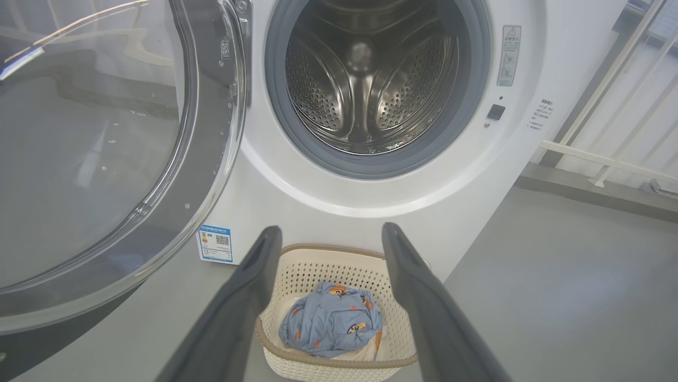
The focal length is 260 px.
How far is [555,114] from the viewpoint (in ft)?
1.263

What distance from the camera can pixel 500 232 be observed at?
92.8 centimetres

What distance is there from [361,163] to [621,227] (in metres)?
1.454

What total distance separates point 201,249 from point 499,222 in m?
0.987

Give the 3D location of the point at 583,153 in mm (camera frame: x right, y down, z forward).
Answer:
(1244, -167, 1283)

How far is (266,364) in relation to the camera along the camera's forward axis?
0.441m

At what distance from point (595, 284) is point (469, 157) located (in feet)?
2.528

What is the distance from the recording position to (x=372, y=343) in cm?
46.5

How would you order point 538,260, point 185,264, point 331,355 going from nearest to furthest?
point 331,355 < point 185,264 < point 538,260

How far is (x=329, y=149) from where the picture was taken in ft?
1.460

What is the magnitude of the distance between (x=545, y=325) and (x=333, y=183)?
63.9cm

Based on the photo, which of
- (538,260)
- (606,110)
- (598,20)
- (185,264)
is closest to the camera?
(598,20)

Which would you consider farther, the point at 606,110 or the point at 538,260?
the point at 606,110

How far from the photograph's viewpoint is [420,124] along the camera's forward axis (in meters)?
0.439

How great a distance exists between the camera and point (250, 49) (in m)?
0.340

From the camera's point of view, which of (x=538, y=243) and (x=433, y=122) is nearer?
(x=433, y=122)

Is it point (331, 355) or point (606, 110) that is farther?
point (606, 110)

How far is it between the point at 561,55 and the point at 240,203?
538mm

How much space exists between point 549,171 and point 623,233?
0.423 meters

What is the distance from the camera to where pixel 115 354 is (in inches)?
16.02

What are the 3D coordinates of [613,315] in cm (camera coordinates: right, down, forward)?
(76.8, 36.2, 68.9)

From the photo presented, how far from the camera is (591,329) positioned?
63.7cm

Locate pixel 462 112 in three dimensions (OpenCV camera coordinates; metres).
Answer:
(0.191, -0.113, 0.399)
